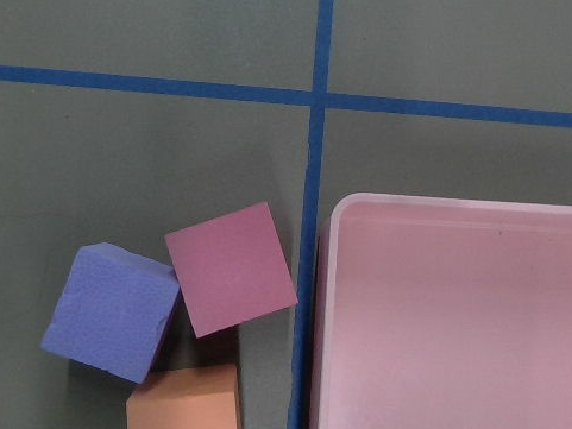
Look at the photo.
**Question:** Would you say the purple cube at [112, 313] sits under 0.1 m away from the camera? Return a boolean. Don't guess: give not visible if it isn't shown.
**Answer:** false

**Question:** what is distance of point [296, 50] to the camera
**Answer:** 0.361 m

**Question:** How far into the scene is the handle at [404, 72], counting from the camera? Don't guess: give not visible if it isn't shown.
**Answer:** not visible

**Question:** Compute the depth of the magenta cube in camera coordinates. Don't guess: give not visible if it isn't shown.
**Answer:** 0.293 m

